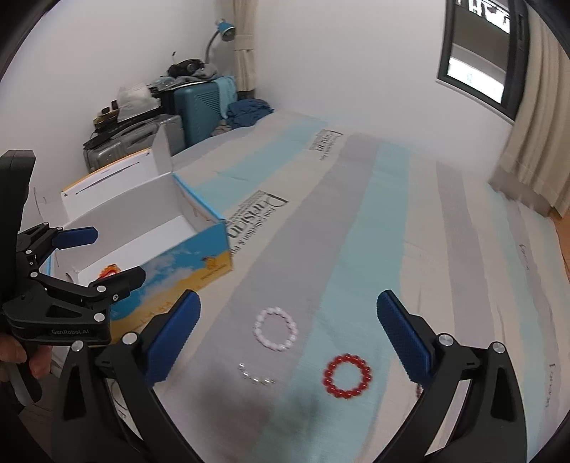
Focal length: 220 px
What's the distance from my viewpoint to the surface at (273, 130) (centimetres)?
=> 95.7 centimetres
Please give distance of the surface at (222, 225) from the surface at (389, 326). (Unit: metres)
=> 0.281 metres
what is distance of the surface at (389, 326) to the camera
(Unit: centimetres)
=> 9.2 centimetres
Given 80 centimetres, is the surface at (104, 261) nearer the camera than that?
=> Yes
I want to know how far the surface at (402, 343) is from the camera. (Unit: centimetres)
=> 7.7 centimetres
